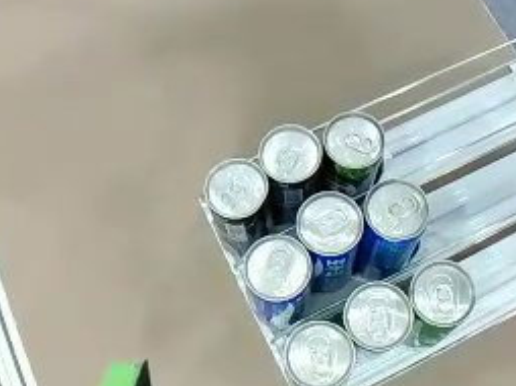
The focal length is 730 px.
- If the two vertical halves of the frame changed places, would the blue can at [395, 204] be found to the right of the centre line?
- No
- To set a cup down as far from the blue can at [395, 204] as possible, which side of the image should it go on, right or left?
- Left
- Which way should I slide the picture under the crop box to centre the green can at [441, 285], left or right?
- Left
